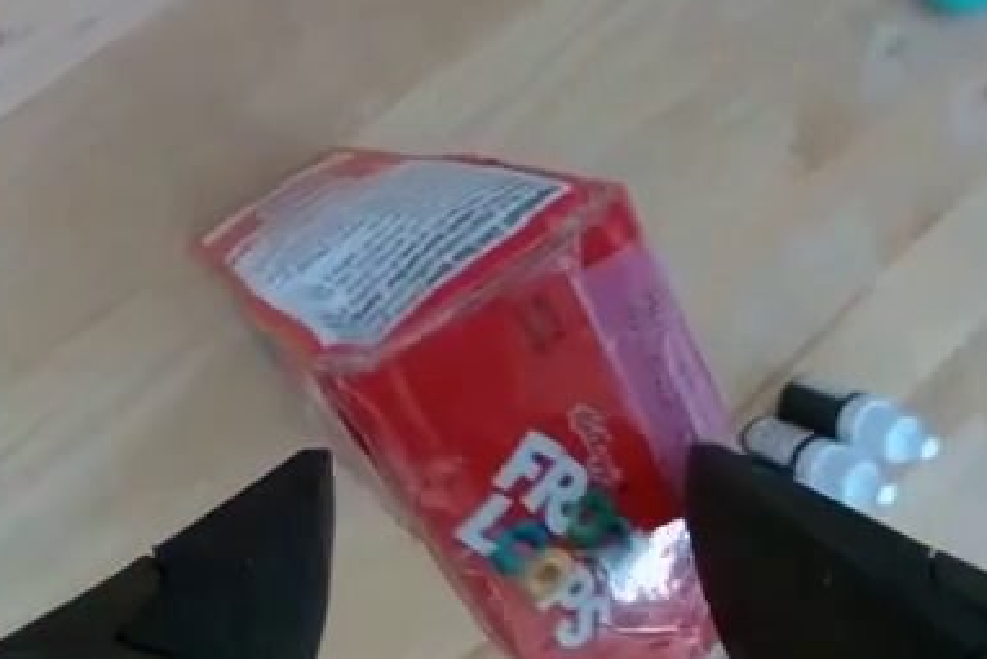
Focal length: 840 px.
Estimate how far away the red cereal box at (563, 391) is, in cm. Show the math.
Real size ≈ 4.0 cm
Edge pixels: (405, 510), (676, 308)
Size in pixels = √((676 - 405)² + (510 - 308)²) = 338 px
Distance from the camera = focal length × real size / size in pixels = 840 × 4.0 / 338 = 9.9 cm
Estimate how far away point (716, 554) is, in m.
0.10
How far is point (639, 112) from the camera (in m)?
0.23
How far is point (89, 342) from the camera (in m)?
0.19
